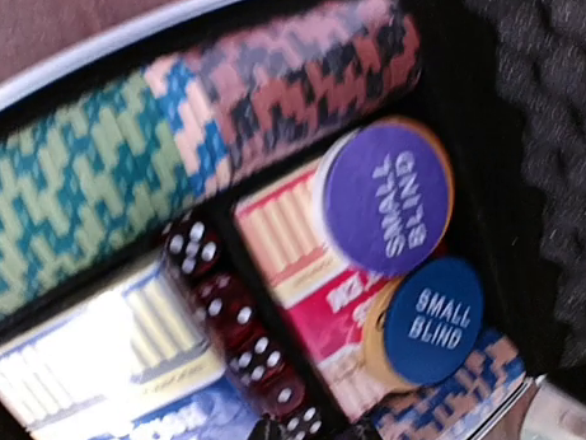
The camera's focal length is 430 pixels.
Next, the distance between the point at (65,31) and the case @ (163,26). Reply in plain English. Answer: My estimate is 4.4 cm.
How far is the point at (477,338) from where the picture was taken? Reply in plain English. Answer: I'd say 16.2 cm.
How far apart are the point at (553,371) and the point at (477,338) in real space, point to point? Reply in plain English. Answer: I'd say 5.6 cm.
Which of the two, the point at (481,38) or the case @ (163,26), is further from the camera? Reply in plain English. Answer: I'd go with the point at (481,38).
How distant is the point at (123,321) from the point at (454,56)? Reply in plain English. Answer: It comes to 12.8 cm.
Would the point at (65,31) be more than 30 cm from the camera in this shot? Answer: no
In this picture, how far from the camera is the point at (430,240)? Reply in plain English. Answer: It's roughly 13.7 cm from the lens.
